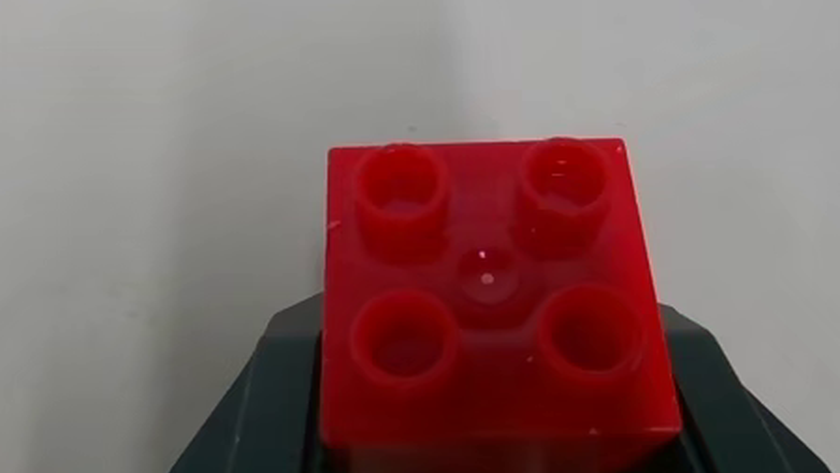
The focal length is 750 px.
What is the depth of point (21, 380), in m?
0.10
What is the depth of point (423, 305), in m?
0.07
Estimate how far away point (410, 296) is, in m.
0.07
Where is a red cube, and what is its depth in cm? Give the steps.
Pixel: (496, 378)
Edges: (324, 331), (659, 320)
Size in the image = √((659 - 324)² + (331 - 320)²) = 335 px
Physical size ≈ 3.1 cm
Distance = focal length · physical size / size in the image = 750 · 3.1 / 335 = 6.9 cm
